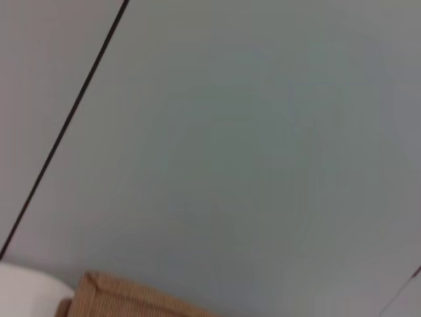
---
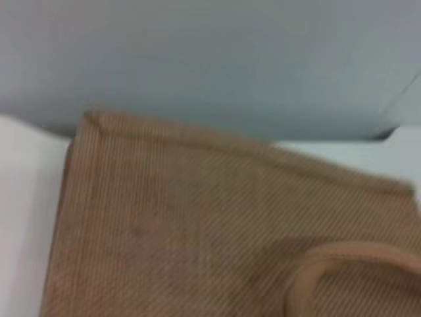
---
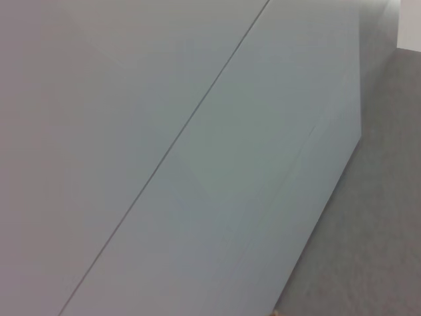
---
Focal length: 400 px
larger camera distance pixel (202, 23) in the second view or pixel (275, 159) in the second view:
pixel (275, 159) in the second view
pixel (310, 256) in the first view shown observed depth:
387 millimeters
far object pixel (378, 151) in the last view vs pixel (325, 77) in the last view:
pixel (378, 151) in the last view
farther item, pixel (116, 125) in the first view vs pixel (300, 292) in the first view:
pixel (300, 292) in the first view
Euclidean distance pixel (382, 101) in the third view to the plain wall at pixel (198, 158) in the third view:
845 millimeters
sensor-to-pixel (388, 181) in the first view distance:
361 millimeters
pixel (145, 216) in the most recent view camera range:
473 millimeters
